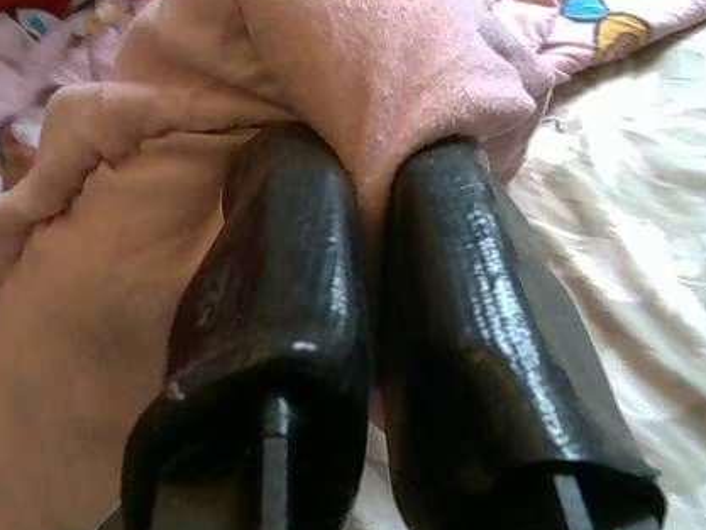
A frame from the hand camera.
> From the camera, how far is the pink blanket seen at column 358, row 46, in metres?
0.077 m
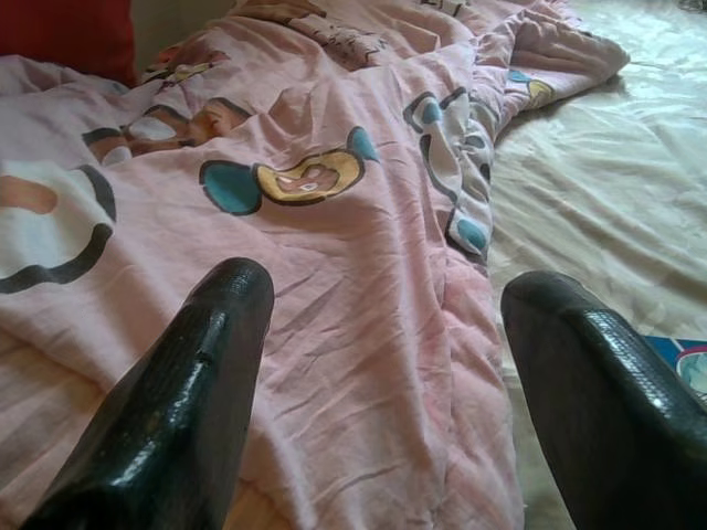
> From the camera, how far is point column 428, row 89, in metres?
0.434 m
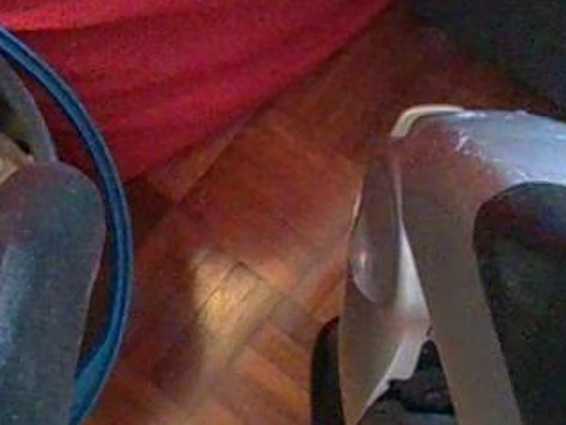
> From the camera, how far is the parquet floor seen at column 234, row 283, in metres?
0.593 m
